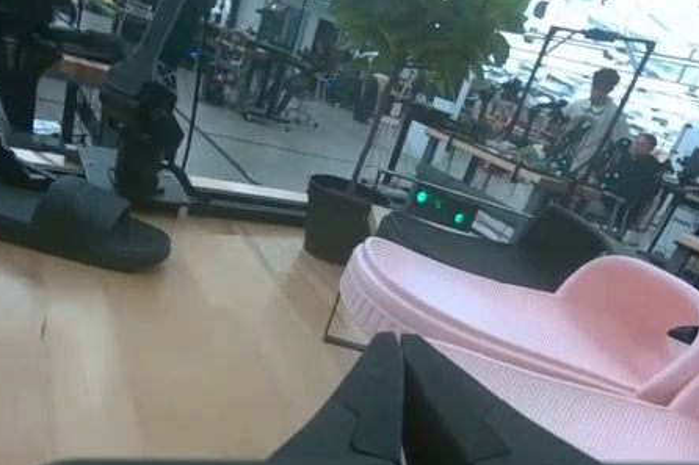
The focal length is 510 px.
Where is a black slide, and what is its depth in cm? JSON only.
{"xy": [72, 223], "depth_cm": 48.6}
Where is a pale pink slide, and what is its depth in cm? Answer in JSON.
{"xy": [583, 334], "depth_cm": 25.4}
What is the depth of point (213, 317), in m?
0.49
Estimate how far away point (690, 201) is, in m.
3.40
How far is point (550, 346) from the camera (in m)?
0.23
